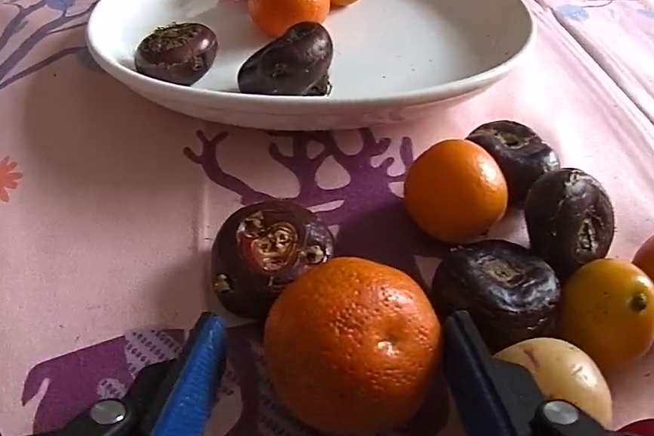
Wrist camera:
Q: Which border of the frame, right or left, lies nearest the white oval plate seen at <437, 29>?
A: Right.
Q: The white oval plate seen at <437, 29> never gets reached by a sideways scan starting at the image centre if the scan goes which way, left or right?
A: Left.
